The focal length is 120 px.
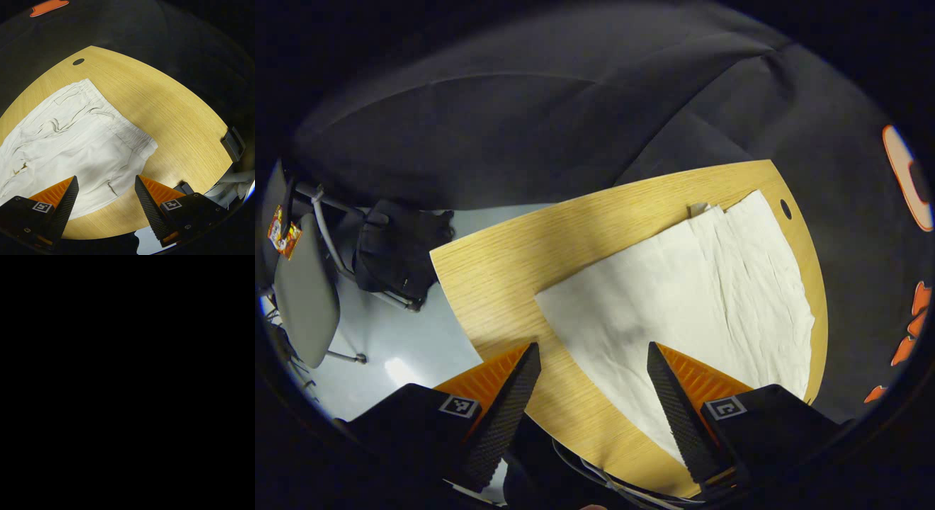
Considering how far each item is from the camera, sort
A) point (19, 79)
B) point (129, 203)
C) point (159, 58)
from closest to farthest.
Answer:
point (129, 203), point (19, 79), point (159, 58)

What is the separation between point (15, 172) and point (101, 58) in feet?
1.764

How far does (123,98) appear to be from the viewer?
26.1 centimetres

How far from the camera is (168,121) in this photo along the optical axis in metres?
0.230

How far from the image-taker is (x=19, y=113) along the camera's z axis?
0.931ft

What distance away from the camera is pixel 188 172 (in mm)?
186

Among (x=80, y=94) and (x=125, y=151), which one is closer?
(x=125, y=151)

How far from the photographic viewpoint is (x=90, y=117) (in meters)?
0.240

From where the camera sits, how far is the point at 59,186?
9.7cm

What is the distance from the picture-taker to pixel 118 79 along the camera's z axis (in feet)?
0.942

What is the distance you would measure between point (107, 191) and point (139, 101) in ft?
0.727

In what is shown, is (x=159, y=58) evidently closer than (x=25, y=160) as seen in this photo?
No

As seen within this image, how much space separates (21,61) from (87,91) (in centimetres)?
39.0

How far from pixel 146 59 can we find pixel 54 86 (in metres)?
0.532

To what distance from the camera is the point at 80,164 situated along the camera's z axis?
19.1 centimetres

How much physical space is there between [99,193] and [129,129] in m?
0.149

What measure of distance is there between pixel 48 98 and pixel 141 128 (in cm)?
29.3

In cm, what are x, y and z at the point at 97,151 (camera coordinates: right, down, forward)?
(-5.5, 5.1, 20.1)

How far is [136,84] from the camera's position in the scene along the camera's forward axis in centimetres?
27.5

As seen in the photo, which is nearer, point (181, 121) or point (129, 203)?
point (129, 203)

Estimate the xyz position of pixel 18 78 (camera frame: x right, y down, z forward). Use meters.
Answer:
(-0.463, -0.263, 0.278)

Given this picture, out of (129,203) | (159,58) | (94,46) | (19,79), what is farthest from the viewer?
(159,58)

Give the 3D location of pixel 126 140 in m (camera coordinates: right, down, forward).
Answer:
(-0.001, 0.026, 0.205)
